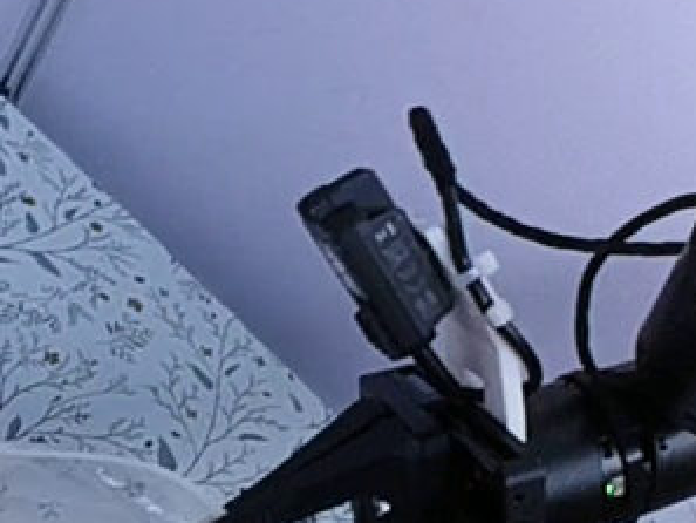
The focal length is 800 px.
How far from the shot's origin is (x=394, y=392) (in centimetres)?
27.3

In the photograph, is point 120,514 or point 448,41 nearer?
point 120,514

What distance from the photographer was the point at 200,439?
0.635 metres

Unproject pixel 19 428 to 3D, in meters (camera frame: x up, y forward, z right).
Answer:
(-0.118, 0.522, -0.230)

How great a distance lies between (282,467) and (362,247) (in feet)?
0.266

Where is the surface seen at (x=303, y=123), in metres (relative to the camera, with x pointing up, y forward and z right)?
(0.137, 0.786, -0.043)

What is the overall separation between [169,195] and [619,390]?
2.192ft

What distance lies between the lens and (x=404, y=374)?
0.976 ft

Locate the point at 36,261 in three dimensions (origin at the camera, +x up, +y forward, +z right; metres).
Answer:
(0.001, 0.667, -0.274)

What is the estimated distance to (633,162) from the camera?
68.6 centimetres

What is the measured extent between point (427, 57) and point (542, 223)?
18.5 centimetres

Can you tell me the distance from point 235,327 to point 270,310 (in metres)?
0.070

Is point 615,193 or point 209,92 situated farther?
point 209,92

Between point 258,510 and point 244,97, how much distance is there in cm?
61.7

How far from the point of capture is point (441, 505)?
0.239 metres

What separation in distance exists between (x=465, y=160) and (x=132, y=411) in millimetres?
374

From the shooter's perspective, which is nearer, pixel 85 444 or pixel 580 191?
pixel 85 444

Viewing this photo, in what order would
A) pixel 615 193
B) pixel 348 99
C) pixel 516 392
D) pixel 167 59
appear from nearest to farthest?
pixel 516 392, pixel 615 193, pixel 348 99, pixel 167 59

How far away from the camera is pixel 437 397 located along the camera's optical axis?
0.868 feet

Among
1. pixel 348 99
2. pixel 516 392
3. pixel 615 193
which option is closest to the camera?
pixel 516 392

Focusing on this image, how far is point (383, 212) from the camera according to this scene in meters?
0.229

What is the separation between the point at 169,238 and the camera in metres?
0.870

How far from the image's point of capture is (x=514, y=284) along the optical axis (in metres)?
0.748
